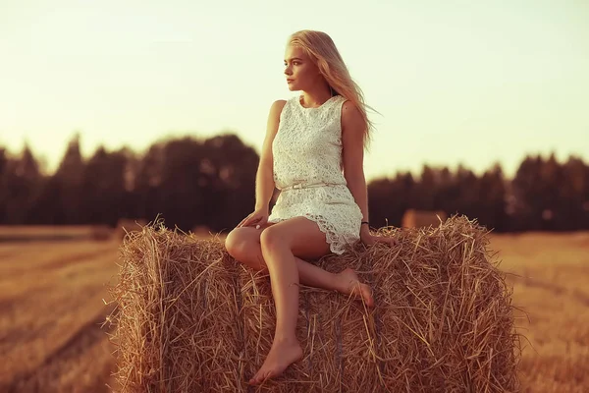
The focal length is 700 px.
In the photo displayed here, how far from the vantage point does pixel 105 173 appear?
26625 millimetres

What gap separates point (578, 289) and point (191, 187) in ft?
58.3

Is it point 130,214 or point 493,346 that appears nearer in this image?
point 493,346

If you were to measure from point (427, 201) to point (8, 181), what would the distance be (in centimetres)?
1556

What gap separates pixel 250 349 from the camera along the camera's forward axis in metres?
3.12

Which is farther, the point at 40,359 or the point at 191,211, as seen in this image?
the point at 191,211

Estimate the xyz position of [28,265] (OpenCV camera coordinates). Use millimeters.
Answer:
(-5107, 1331, 13508)

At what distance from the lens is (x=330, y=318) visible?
10.3 feet

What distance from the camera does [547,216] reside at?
2275 cm

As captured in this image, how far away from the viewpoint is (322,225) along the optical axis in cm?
326

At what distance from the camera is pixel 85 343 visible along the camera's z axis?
6078 millimetres

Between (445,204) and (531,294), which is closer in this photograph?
(531,294)

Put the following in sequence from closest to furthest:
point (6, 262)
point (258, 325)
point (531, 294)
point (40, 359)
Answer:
1. point (258, 325)
2. point (40, 359)
3. point (531, 294)
4. point (6, 262)

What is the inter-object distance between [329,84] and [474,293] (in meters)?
1.30

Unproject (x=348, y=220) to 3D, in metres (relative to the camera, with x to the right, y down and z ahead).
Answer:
(0.26, 0.12, 3.38)

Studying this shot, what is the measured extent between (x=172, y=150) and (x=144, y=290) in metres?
25.0

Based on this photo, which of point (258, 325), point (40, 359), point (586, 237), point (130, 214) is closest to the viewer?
point (258, 325)

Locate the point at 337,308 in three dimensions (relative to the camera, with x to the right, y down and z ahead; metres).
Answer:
(0.19, 0.51, 3.16)

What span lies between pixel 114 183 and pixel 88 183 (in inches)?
37.6

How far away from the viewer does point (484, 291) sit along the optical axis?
3246mm

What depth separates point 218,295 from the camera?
317cm

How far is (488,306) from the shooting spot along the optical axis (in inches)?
126

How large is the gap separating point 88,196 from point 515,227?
15.0 m
